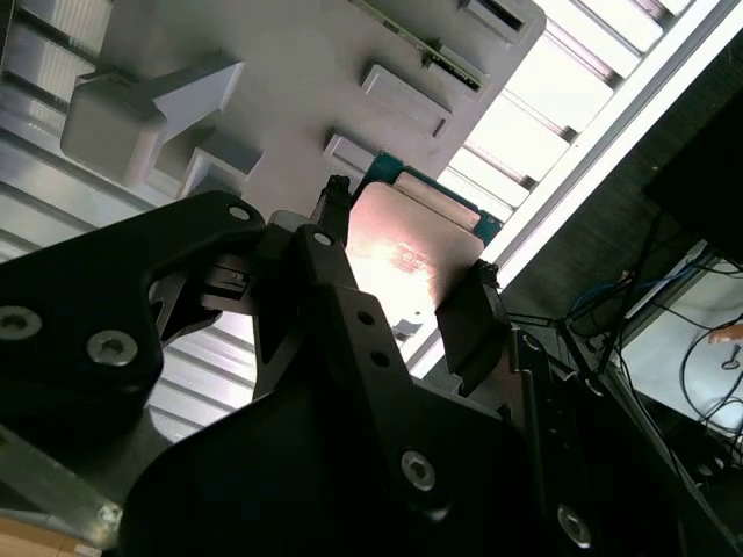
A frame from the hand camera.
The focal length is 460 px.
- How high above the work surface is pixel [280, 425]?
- 25.6 cm
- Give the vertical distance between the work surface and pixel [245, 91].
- 0.0 cm
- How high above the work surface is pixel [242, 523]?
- 27.2 cm
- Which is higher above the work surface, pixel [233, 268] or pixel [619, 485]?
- pixel [619, 485]
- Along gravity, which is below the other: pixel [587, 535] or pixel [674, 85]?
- pixel [674, 85]
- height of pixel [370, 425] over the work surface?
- 25.9 cm
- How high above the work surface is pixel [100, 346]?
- 25.4 cm
